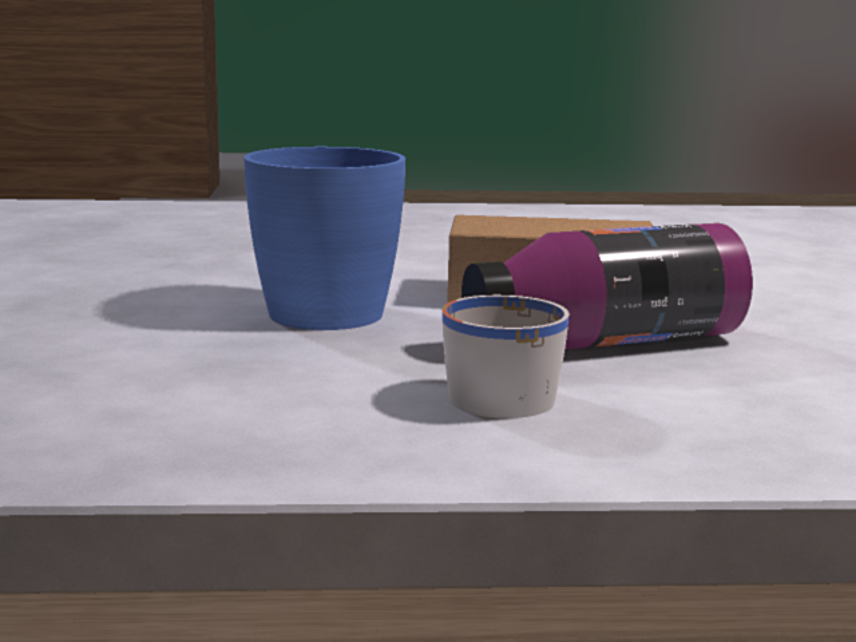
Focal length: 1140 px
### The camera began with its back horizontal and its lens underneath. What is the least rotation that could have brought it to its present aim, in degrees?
74 deg.

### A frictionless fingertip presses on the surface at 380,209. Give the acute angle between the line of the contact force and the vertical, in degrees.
86 deg.

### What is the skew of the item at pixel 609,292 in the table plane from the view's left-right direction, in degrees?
20 deg.

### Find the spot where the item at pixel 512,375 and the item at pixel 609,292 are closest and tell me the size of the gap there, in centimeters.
2.0cm.

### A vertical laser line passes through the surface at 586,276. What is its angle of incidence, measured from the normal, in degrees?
63 deg.

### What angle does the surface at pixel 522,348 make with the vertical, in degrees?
4 deg.

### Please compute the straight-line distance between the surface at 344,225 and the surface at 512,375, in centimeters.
13.4cm.

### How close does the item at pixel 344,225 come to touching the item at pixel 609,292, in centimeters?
4.7cm.

